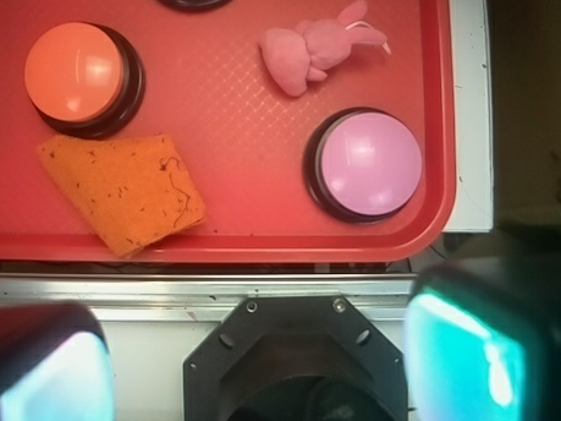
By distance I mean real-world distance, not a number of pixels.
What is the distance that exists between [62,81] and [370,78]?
21.8cm

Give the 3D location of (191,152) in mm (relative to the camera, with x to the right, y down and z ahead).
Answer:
(-65, -42, 289)

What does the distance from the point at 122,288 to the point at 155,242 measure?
0.041 meters

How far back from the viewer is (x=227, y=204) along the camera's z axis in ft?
0.958

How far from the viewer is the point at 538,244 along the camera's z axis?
1.061 feet

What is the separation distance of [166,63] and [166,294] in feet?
0.552

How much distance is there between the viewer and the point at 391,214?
0.937ft

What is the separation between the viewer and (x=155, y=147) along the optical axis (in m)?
0.265

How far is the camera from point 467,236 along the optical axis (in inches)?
12.38

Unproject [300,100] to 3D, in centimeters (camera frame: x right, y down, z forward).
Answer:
(1.5, -8.1, 29.6)

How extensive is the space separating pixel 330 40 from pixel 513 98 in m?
0.163

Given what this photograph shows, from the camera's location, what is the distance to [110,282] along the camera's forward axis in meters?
0.282

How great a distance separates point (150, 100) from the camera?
0.287m

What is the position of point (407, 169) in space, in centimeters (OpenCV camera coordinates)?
(8.6, -2.7, 27.4)

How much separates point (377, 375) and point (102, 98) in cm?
25.9

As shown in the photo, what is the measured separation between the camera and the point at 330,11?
29.7cm

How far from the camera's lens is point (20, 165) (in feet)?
0.915

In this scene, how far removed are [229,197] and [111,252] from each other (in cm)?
8.9
